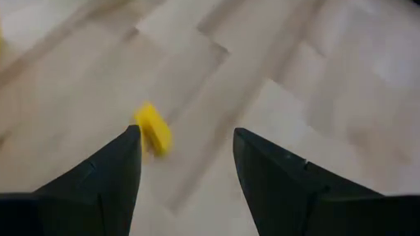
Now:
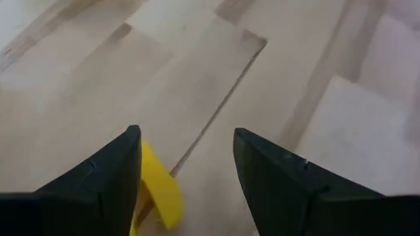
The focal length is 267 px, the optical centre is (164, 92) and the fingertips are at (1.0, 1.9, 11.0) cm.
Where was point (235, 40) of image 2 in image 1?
[208, 50]
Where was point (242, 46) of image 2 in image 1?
[213, 54]
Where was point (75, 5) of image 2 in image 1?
[99, 9]
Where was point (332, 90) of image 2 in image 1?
[265, 89]
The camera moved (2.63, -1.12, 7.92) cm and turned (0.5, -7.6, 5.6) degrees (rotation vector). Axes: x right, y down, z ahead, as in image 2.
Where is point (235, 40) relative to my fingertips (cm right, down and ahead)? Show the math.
Match in image 1: (208, 50)
Lens distortion: small
Corrected for the turn = (208, 50) rotated by (-0.5, 7.6, -5.6) degrees = (241, 45)
Parallax in x = 241 - 235 = 6 px, too small to triangulate
Estimated depth ≈ 17.9 cm
Right of the camera = (x - centre x) × depth / focal length = (235 - 164) × 17.9 / 267 = 4.8 cm
Down from the camera = (y - centre y) × depth / focal length = (40 - 92) × 17.9 / 267 = -3.5 cm
From the fingertips = (right, down, depth) - fingertips = (4.8, -3.5, 17.9) - (1.0, 1.9, 11.0) = (3.8, -5.4, 6.9) cm
Is that point where the fingertips would close? no
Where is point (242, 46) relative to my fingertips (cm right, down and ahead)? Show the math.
Match in image 1: (213, 54)
Lens distortion: small
Corrected for the turn = (213, 54) rotated by (-0.5, 7.6, -5.6) degrees = (247, 49)
Parallax in x = 247 - 242 = 5 px, too small to triangulate
Estimated depth ≈ 17.6 cm
Right of the camera = (x - centre x) × depth / focal length = (242 - 164) × 17.6 / 267 = 5.1 cm
Down from the camera = (y - centre y) × depth / focal length = (46 - 92) × 17.6 / 267 = -3.0 cm
From the fingertips = (right, down, depth) - fingertips = (5.1, -3.0, 17.6) - (1.0, 1.9, 11.0) = (4.1, -4.9, 6.6) cm
Is that point where the fingertips would close? no
